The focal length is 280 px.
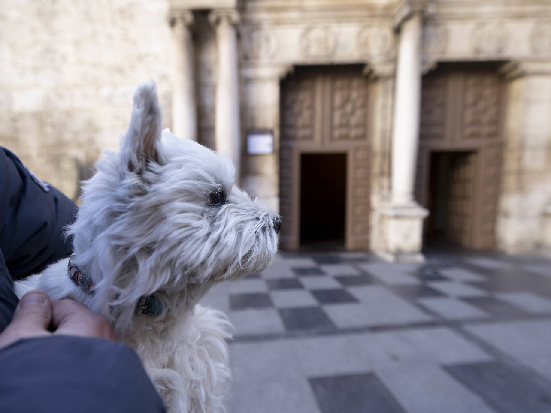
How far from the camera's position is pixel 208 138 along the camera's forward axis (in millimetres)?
6374

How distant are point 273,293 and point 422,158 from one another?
4.94m

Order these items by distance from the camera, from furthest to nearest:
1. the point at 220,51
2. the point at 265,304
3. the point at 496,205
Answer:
the point at 496,205, the point at 220,51, the point at 265,304

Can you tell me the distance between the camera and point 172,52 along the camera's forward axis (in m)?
6.13

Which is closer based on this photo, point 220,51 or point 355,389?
point 355,389

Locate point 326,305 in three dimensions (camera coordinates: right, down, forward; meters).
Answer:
(0.66, 1.29, 3.61)

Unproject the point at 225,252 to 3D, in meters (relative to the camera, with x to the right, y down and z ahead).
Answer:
(-0.15, 0.14, 0.86)

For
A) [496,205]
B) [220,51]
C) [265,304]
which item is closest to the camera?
[265,304]

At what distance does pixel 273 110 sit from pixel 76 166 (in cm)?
464

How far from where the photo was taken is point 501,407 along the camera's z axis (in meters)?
1.90

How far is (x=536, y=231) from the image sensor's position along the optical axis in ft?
21.1

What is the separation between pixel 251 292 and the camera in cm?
413

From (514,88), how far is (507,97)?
0.67 feet

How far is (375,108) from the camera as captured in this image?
6515 millimetres

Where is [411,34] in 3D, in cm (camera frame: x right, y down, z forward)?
(271, -342, 552)

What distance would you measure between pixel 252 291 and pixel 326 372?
2015mm

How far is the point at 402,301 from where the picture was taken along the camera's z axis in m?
3.73

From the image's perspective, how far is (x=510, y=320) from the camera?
10.5 ft

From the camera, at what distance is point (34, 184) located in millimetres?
1141

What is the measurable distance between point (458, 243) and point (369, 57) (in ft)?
17.3

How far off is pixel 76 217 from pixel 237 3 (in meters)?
6.14

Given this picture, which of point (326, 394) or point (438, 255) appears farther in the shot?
point (438, 255)

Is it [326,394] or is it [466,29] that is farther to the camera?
[466,29]
